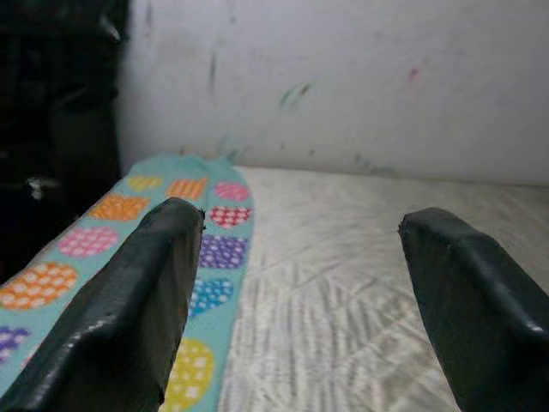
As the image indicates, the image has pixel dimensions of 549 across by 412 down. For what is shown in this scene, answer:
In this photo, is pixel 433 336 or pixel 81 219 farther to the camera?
pixel 81 219

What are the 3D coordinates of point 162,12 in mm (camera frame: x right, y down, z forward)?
(-392, -674, 1239)

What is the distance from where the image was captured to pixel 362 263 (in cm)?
85.9

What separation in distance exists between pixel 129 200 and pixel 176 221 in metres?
1.064

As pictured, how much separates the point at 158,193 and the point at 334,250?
581 mm

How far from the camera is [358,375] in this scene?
0.572m

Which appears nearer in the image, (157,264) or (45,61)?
(157,264)

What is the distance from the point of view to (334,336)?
25.35 inches

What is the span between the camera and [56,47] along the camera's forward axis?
95.6cm

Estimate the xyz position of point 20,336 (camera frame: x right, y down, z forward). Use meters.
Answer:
(-0.437, 0.232, 0.607)

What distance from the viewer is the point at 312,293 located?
74.9 centimetres

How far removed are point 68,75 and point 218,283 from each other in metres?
0.753

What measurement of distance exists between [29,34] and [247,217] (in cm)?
75.3

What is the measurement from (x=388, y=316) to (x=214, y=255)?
0.415 m

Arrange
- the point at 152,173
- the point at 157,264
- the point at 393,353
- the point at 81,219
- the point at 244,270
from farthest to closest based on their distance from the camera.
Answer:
the point at 152,173
the point at 81,219
the point at 244,270
the point at 393,353
the point at 157,264

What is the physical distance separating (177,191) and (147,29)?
2.050 feet

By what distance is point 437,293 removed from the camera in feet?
0.271

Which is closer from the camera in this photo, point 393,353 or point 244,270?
point 393,353

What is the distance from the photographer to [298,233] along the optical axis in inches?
38.12

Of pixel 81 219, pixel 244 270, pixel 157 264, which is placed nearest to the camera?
pixel 157 264

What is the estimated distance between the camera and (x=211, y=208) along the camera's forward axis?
1060 millimetres

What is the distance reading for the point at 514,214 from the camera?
3.826ft

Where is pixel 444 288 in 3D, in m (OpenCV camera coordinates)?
(0.039, 0.019, 0.078)
